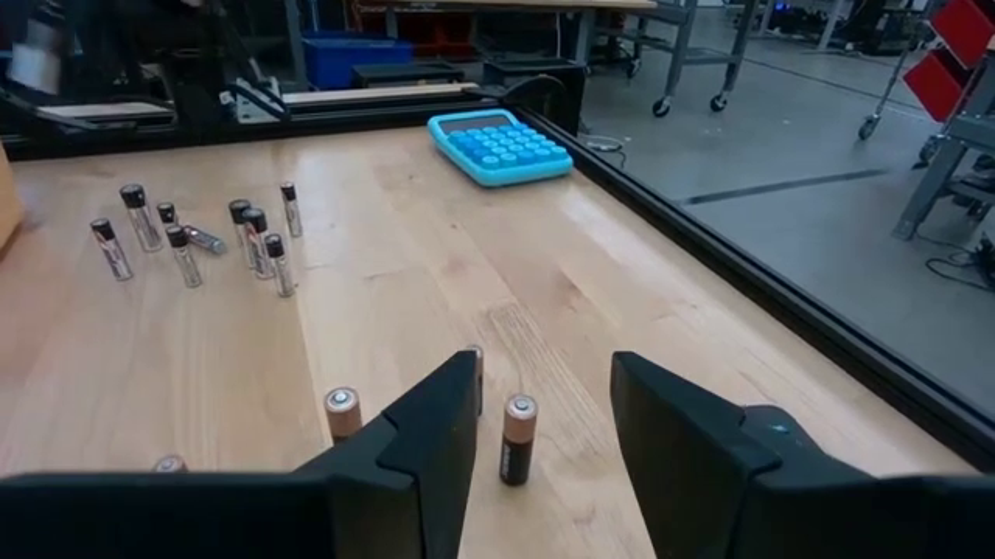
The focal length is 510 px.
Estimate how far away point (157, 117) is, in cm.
55.0
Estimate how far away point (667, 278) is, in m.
0.38
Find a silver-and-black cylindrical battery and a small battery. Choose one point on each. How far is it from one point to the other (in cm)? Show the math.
Silver-and-black cylindrical battery: at (101, 227), depth ~ 32.2 cm
Small battery: at (344, 413), depth ~ 20.4 cm
Difference in the image plane ~ 21.3 cm
Depth difference = 32.2 - 20.4 = 11.8 cm
Straight-line distance = sqrt(difference in the image plane**2 + depth difference**2) = sqrt(21.3**2 + 11.8**2) = 24.4 cm
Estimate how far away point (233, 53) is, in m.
0.54
